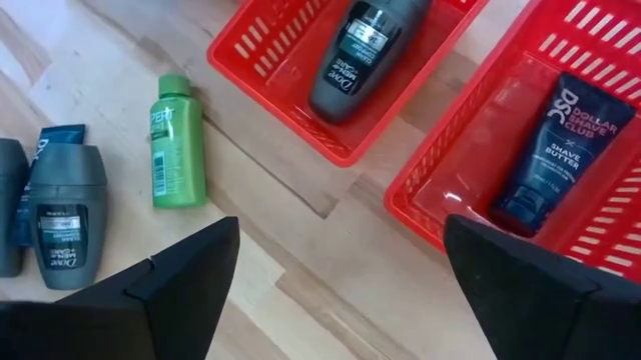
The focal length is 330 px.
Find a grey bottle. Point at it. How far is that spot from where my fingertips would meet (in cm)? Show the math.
Where the fingertips would meet: at (351, 236), depth ≈ 10.9 cm
Grey bottle: at (360, 50), depth ≈ 19.8 cm
Ahead = object depth - fingertip depth = 19.8 - 10.9 = 8.9 cm
Right of the fingertips ≈ 1.4 cm
Down from the fingertips ≈ -9.7 cm
Distance = √(ahead² + right² + down²) = √(8.9² + 1.4² + (-9.7)²) = 13.2 cm
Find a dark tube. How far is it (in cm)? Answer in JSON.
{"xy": [553, 141], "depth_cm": 18.4}
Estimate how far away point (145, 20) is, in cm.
27.6
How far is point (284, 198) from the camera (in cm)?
23.4
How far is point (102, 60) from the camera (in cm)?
28.1
